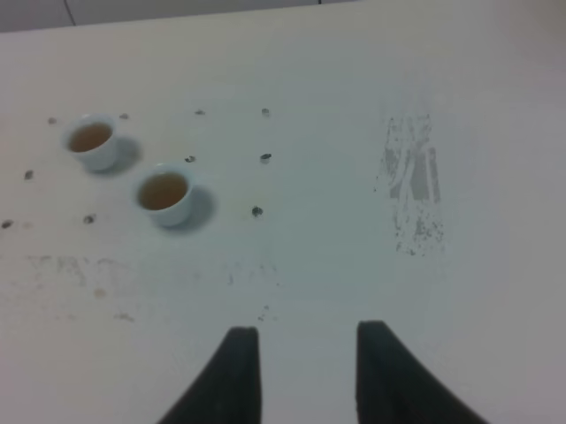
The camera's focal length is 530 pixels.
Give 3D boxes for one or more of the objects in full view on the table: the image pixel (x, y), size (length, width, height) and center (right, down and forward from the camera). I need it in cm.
- small white cup: [180, 212]; [5.0, 3.5, 3.2]; [-9.6, -0.3, 47.4] cm

